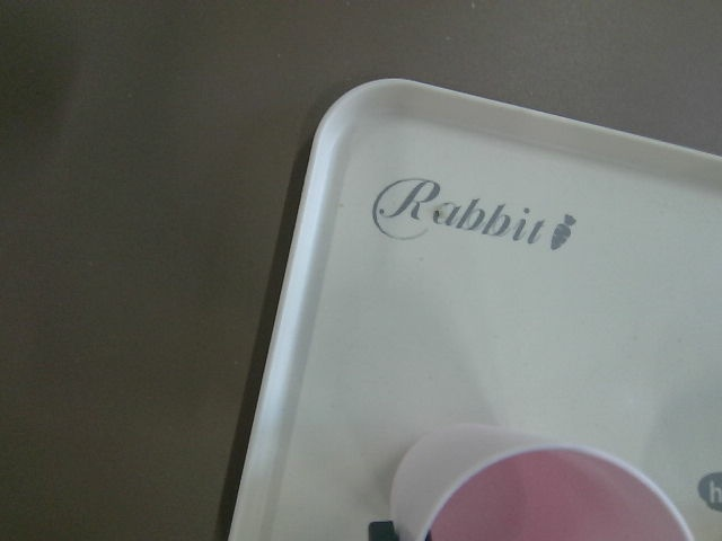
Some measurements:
If I drew a straight line from pixel x=561, y=303 to pixel x=651, y=109, how long would it be in cm?
Answer:
10.2
If I drew a straight line from pixel x=613, y=363 to pixel x=662, y=311, how long would it be in cm?
Answer:
3.3
If I drew a straight line from pixel x=269, y=452 to pixel x=451, y=116, how long would it be in cm?
Answer:
15.7
Between pixel x=651, y=109 and pixel x=269, y=452, what's closest to the camera?
Answer:
pixel x=269, y=452
Along the viewing direction, how far away is pixel x=662, y=311 in cm?
Answer:
23.0
distance from camera to pixel x=613, y=363 in cm?
Answer:
22.5
Guess how far pixel x=451, y=116 is from the lens. (in cm)
Answer:
22.5
